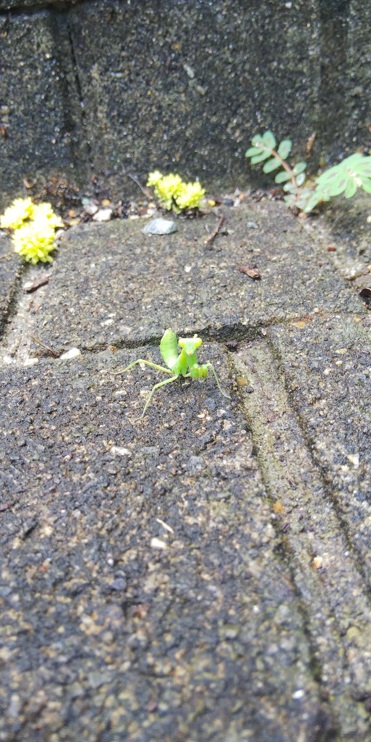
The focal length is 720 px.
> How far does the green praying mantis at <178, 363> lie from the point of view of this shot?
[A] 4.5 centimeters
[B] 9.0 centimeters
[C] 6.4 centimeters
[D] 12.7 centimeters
B
